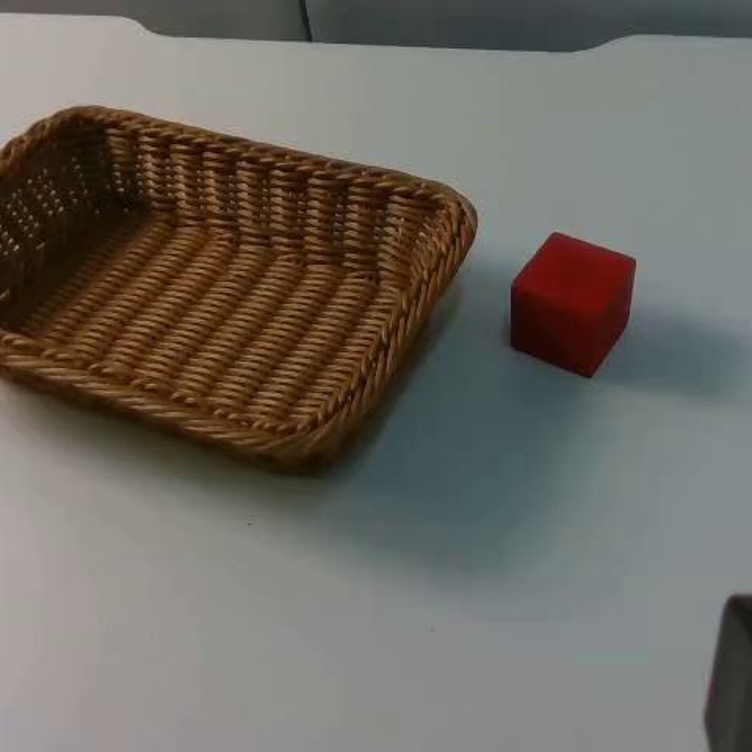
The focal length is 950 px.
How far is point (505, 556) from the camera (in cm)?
44.4
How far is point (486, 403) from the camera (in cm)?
50.7
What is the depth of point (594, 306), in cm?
47.7
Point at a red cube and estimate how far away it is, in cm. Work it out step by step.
Location: (571, 303)
Opposite edges: (550, 362), (589, 244)
Span in pixels = sqrt((589 - 550)^2 + (362 - 244)^2) = 124 px
True span ≈ 6.6 cm
Depth = focal length * true span / span in pixels = 950 * 6.6 / 124 = 50.6 cm
